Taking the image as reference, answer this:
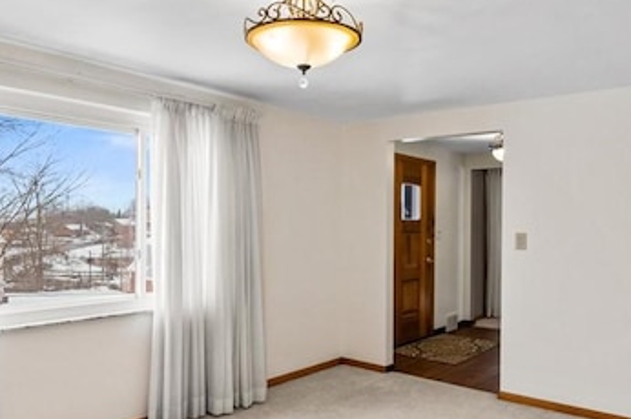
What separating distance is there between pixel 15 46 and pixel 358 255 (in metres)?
3.29

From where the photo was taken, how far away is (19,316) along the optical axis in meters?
3.28

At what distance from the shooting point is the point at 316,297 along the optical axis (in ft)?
17.2

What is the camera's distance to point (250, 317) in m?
4.37

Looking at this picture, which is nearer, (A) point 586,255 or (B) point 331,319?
(A) point 586,255

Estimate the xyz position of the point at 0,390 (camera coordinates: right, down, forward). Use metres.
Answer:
(-1.72, 1.00, 3.16)

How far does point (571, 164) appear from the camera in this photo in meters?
4.14

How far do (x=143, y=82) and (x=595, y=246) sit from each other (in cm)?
333

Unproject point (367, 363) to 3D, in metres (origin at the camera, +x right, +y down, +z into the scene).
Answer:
(0.50, 1.46, 5.32)

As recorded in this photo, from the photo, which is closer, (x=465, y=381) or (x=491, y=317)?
(x=465, y=381)

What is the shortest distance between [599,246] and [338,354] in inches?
103

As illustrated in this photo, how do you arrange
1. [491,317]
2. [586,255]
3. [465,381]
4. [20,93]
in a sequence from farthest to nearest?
[491,317]
[465,381]
[586,255]
[20,93]

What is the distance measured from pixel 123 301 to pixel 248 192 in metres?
1.21

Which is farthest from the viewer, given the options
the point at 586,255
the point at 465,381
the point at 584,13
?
the point at 465,381

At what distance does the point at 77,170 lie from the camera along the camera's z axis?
3616mm

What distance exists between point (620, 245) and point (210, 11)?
3104mm

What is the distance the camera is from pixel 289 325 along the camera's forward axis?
195 inches

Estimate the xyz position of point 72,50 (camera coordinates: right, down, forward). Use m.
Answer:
(-1.38, -0.90, 3.33)

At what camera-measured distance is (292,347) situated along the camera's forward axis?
4981 mm

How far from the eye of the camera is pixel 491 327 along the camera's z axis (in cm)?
735

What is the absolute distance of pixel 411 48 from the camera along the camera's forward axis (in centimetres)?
316

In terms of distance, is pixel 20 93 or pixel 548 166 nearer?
pixel 20 93

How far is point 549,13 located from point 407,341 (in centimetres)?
439
